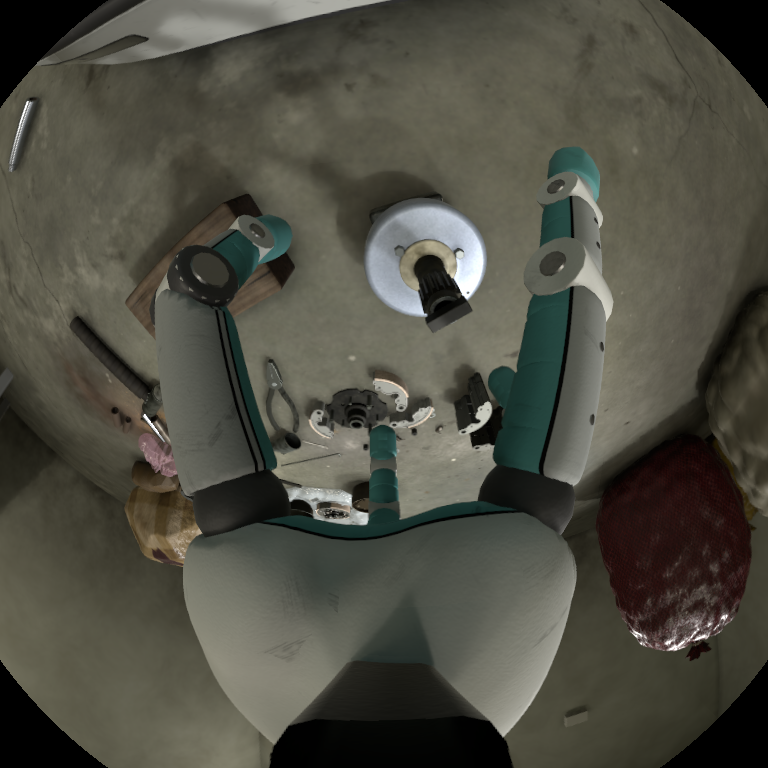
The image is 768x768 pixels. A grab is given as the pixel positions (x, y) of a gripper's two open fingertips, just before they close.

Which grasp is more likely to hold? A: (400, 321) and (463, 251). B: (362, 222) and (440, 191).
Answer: A

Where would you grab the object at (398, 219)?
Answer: [[389, 311], [489, 273]]

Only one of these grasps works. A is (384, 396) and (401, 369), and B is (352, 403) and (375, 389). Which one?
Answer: A

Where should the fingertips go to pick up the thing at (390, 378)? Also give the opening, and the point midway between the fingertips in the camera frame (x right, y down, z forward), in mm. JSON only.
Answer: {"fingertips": [[365, 382], [415, 387]], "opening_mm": 74, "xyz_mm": [10, 2, 421]}

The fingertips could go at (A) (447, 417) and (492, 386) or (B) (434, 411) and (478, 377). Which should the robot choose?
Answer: A

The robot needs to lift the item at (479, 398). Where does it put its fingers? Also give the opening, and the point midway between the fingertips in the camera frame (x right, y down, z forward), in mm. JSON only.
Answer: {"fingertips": [[452, 420], [493, 388]], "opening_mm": 87, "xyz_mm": [135, 32, 418]}

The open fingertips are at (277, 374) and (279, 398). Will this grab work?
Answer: No

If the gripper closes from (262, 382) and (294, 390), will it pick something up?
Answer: Yes

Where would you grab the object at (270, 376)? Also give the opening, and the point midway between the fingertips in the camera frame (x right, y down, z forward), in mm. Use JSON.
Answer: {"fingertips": [[256, 399], [306, 401]], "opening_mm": 88, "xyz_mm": [-169, 26, 444]}

